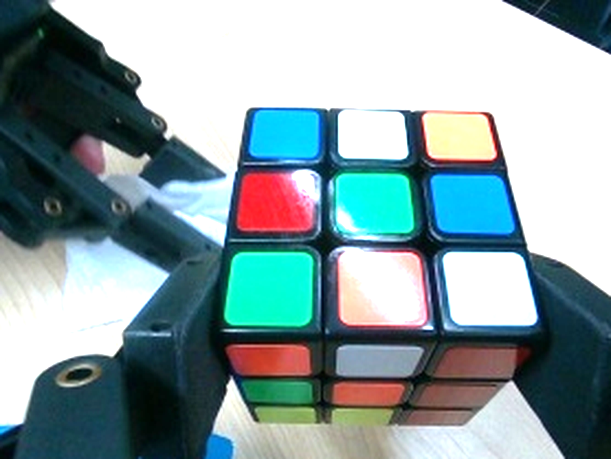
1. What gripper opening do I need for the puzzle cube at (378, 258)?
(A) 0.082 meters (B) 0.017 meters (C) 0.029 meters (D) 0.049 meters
D
